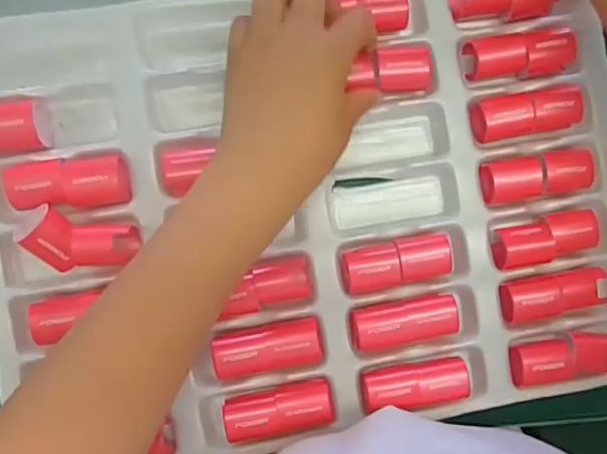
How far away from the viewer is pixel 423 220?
1.339ft

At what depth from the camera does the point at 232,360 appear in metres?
0.379

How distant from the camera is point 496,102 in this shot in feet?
1.313

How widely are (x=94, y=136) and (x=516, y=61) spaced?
0.300m

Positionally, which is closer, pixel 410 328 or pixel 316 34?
pixel 316 34

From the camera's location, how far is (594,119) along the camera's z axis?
0.407 metres

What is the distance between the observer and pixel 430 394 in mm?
377

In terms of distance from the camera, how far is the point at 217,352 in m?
0.381

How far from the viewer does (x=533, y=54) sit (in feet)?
1.312

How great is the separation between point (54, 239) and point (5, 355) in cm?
8.8

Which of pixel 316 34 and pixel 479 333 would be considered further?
pixel 479 333

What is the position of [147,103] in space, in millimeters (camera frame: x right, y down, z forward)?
(-105, -83, 405)

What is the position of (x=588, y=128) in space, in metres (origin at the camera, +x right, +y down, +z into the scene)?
(0.209, -0.072, 0.410)

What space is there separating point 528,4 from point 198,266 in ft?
0.977

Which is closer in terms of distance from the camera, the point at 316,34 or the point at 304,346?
the point at 316,34

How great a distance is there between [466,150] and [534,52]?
0.271 feet

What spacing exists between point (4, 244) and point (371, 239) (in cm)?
24.7

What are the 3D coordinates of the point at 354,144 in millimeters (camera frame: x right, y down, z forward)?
(37, -58, 411)

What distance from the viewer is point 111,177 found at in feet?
1.263

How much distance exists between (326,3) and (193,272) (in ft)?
0.601

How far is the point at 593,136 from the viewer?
16.09 inches
